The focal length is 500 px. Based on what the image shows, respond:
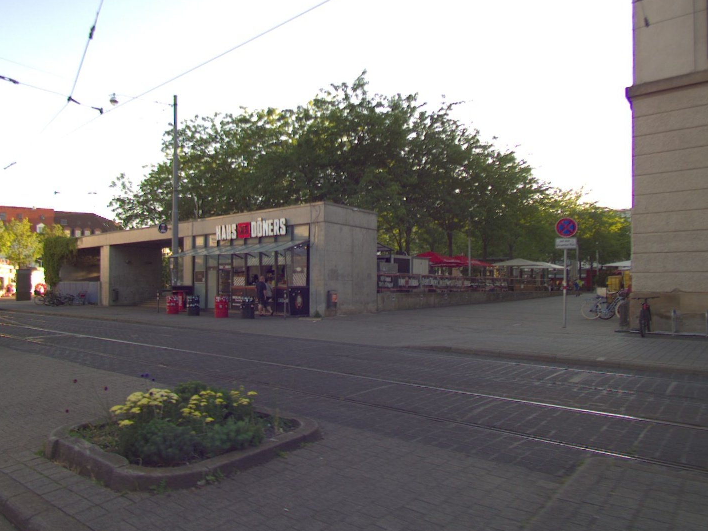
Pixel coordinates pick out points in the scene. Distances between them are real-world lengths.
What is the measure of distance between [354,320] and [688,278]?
10463 millimetres

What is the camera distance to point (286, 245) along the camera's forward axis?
21.5 m

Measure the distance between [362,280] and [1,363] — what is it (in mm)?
15982

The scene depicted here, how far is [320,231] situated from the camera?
68.0 feet

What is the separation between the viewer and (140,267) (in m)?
33.1

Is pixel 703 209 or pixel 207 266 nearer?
pixel 703 209

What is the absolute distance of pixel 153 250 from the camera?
3394 centimetres

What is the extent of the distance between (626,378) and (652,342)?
531cm

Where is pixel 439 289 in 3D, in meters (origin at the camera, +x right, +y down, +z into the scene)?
(4.85, 1.38, 29.44)

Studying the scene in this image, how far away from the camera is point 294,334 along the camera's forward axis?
555 inches

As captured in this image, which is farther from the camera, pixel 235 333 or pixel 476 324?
pixel 476 324

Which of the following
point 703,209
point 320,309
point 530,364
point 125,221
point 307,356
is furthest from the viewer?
point 125,221

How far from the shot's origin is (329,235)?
20.9 m

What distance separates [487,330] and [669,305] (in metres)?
4.75

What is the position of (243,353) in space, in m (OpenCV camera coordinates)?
(-2.27, 1.75, 10.03)

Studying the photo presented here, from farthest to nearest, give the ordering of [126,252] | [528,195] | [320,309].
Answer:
[528,195] → [126,252] → [320,309]

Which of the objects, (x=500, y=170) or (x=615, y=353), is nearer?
(x=615, y=353)

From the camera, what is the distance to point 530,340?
12315 mm

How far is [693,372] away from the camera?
326 inches

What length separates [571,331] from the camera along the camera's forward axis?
602 inches

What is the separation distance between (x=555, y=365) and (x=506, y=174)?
108 ft

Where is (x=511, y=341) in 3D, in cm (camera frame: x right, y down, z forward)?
(356, 169, 1177)

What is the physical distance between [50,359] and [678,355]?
1163 cm
